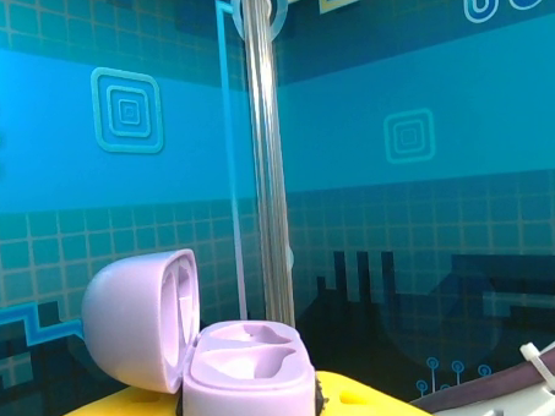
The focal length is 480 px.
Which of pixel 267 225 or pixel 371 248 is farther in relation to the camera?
pixel 267 225

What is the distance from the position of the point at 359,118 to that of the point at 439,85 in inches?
5.11

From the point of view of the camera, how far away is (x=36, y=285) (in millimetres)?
545

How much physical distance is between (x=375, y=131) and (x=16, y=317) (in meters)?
0.568

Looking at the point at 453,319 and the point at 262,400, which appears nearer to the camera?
the point at 262,400

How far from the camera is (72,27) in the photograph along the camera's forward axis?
1.991ft

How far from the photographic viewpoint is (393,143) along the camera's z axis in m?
0.747

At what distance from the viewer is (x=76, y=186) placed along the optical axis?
596 mm

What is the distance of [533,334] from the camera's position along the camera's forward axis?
0.644 meters

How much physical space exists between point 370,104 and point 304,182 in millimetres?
174

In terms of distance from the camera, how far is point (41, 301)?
54.8cm

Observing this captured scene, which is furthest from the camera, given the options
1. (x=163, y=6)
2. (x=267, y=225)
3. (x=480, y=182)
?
(x=267, y=225)

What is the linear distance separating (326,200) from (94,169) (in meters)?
0.385

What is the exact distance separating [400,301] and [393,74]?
34.9 cm

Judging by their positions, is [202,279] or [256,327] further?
[202,279]

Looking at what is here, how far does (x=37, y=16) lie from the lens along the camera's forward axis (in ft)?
1.868

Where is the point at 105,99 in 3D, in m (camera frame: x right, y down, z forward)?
(-0.233, -0.147, 0.639)

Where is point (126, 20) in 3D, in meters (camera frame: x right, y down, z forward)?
(-0.215, -0.267, 0.673)

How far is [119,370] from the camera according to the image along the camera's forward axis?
7.0 cm

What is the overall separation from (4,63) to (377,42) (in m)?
0.525

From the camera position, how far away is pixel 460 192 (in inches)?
27.27

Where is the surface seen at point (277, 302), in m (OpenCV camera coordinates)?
(-0.001, 0.174, 0.869)

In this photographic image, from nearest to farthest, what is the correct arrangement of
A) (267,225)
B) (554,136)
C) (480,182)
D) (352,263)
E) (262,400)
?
(262,400) < (554,136) < (480,182) < (352,263) < (267,225)
